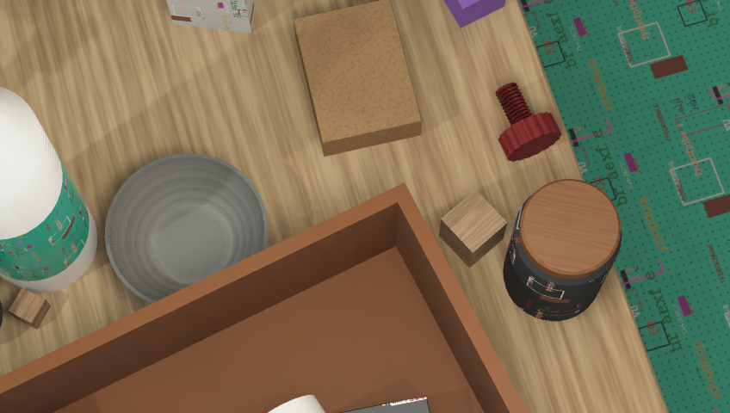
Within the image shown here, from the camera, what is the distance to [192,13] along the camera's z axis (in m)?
1.354

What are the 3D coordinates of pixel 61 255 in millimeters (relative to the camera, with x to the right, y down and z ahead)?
(-230, 37, 1248)

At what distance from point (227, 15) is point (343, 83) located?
11.3 cm

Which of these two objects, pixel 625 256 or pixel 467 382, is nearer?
pixel 467 382

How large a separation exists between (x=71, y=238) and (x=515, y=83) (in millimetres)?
375

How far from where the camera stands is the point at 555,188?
3.908ft

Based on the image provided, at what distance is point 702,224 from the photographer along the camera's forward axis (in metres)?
2.036

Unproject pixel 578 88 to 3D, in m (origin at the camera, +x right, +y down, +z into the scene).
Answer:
(0.270, -0.150, 2.091)

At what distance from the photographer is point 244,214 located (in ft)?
4.314

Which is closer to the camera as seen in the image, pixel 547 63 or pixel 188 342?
pixel 188 342

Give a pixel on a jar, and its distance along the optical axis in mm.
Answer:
[561, 249], 1177 mm

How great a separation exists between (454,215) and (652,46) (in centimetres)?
90.3

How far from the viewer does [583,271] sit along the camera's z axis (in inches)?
46.19

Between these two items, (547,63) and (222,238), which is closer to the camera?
(222,238)

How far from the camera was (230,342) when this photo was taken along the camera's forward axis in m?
1.297

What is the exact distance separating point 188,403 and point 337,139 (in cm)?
23.8

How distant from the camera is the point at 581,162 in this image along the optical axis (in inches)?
81.17

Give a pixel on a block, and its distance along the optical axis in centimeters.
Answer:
(29, 308), 128.7 centimeters

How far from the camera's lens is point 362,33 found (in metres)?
1.339
